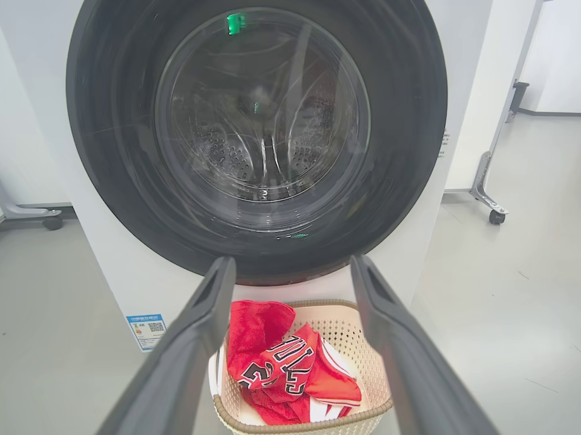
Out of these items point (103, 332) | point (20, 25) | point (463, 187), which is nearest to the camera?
point (20, 25)

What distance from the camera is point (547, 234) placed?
3.382 feet

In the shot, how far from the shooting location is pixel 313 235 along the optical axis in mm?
466

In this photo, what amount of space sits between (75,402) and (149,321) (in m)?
0.20

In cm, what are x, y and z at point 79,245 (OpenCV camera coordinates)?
(-69.8, 9.5, 96.2)

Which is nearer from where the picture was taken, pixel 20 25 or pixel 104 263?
pixel 20 25

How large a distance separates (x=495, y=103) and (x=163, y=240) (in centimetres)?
114.8

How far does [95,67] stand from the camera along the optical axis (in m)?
0.32

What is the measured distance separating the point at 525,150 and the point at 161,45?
217.7 cm

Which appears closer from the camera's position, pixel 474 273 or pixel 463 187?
pixel 474 273

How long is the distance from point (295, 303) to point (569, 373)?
1.924 feet

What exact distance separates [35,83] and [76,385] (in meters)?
0.56

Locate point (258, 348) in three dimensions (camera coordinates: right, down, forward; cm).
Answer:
(-5.5, 23.4, 52.5)

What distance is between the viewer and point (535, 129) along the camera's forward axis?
224.0 cm

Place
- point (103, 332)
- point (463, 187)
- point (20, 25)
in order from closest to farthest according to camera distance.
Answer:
1. point (20, 25)
2. point (103, 332)
3. point (463, 187)

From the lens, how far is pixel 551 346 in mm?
644

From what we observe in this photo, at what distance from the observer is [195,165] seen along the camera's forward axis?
452mm

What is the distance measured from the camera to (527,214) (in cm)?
114.7

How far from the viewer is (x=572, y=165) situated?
62.73 inches

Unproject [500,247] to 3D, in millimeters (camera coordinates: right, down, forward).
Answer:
(690, 100, 964)

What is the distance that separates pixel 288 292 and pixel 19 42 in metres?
0.52

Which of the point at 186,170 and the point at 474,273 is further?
the point at 474,273

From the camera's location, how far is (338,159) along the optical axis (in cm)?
46.7
